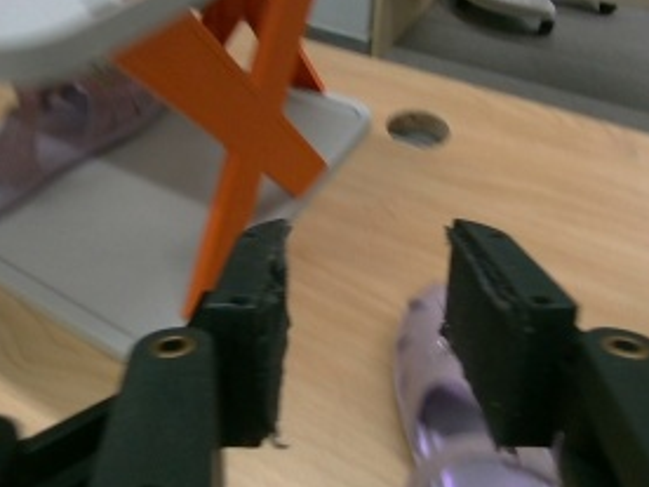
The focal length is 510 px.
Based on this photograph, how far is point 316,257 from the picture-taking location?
0.309 m

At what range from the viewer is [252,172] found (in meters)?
0.260

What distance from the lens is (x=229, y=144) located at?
234 mm

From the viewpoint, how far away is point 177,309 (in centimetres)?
27.1

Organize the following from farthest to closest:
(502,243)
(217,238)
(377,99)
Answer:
(377,99) → (217,238) → (502,243)

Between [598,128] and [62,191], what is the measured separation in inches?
15.79

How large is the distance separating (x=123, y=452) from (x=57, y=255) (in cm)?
28.0

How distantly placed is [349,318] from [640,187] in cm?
23.7

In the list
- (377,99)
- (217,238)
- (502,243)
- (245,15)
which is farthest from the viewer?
(377,99)

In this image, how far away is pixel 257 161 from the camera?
0.849ft

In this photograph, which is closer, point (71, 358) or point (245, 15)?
point (71, 358)

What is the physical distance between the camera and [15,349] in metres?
0.264

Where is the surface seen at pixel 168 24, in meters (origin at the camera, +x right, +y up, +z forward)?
(-0.054, 0.075, 0.173)

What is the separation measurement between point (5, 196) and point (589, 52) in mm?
1819

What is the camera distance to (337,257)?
31.0cm

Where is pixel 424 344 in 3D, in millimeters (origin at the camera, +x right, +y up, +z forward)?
(44, -45, 228)

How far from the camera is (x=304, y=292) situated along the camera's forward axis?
0.291 meters

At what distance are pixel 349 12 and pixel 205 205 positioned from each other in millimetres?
1449

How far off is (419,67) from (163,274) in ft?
4.810

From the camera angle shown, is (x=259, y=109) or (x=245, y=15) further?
(x=245, y=15)

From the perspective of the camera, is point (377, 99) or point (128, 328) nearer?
point (128, 328)

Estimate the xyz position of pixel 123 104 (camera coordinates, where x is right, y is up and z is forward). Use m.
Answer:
(-0.141, 0.098, 0.356)

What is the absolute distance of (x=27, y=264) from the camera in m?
0.291
